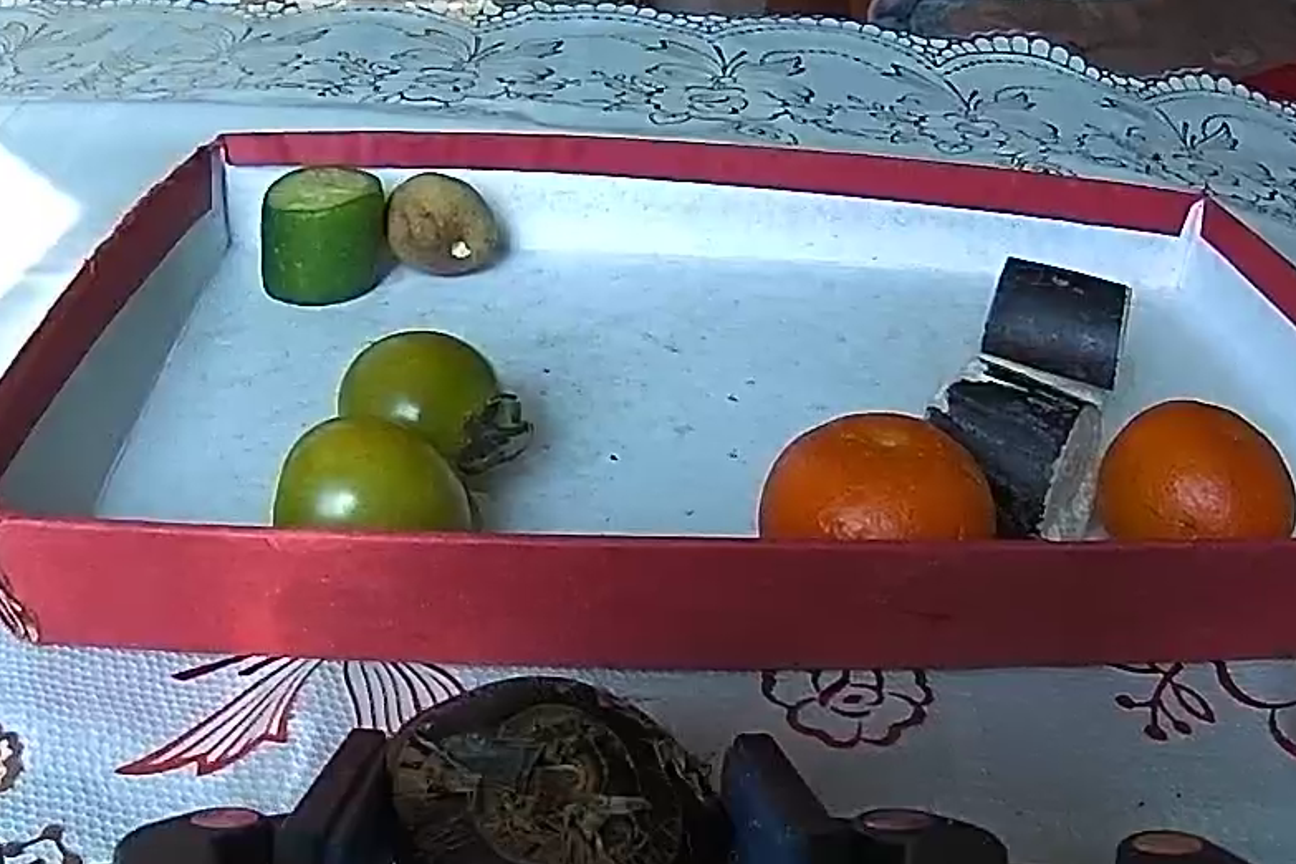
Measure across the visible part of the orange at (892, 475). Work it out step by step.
Actual span ≈ 3.9 cm
Endpoints: (768, 475), (982, 475)
Span in the image = 982 − 768 = 214 px
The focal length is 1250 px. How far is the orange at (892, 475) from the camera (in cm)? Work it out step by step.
Depth = focal length × actual span / span in the image = 1250 × 3.9 / 214 = 22.8 cm
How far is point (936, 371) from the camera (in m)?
0.308
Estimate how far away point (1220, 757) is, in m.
0.198
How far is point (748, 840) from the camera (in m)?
0.120
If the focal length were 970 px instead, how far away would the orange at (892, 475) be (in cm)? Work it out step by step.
Depth = focal length × actual span / span in the image = 970 × 3.9 / 214 = 17.7 cm
